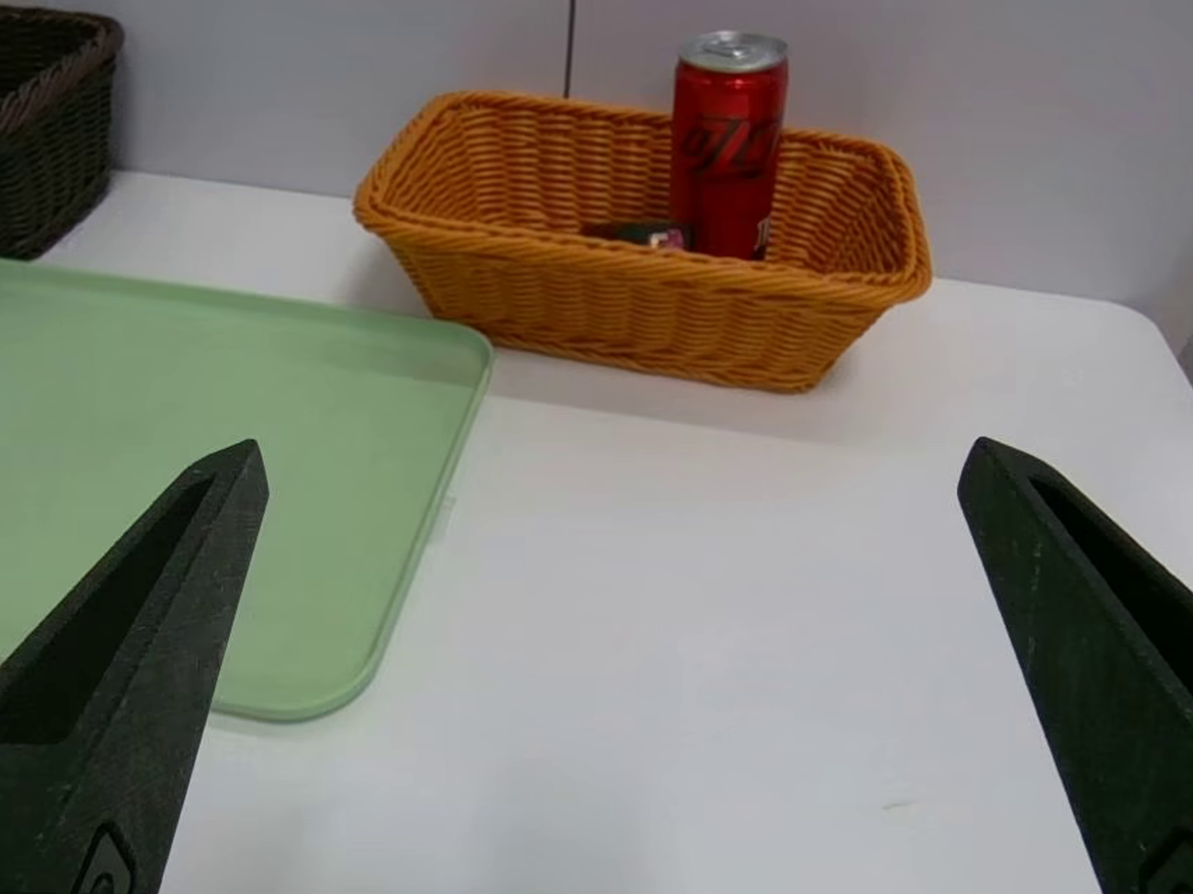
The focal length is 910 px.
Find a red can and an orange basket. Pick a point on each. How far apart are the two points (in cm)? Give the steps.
Red can: at (731, 60), depth ≈ 43.4 cm
Orange basket: at (508, 169), depth ≈ 59.6 cm
Offset across the image ≈ 11.2 cm
Depth offset = 59.6 - 43.4 = 16.2 cm
Distance = √(offset across the image² + depth offset²) = √(11.2² + 16.2²) = 19.7 cm
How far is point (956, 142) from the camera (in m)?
0.56
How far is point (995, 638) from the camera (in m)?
0.38
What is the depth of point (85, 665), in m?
0.09
